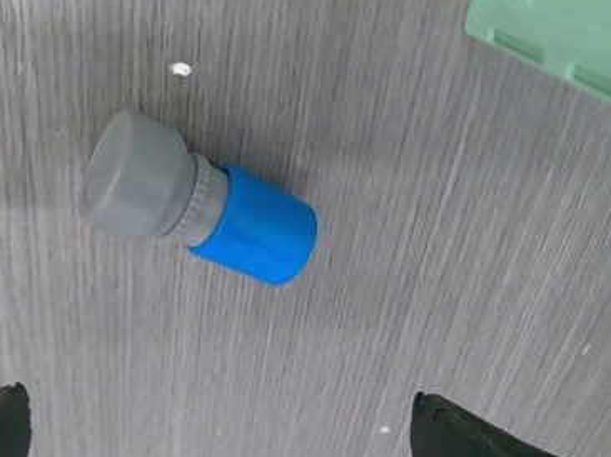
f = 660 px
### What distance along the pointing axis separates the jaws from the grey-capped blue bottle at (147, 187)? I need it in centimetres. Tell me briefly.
It's 4.9 cm.

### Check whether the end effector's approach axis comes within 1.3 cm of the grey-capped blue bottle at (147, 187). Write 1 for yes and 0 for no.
0

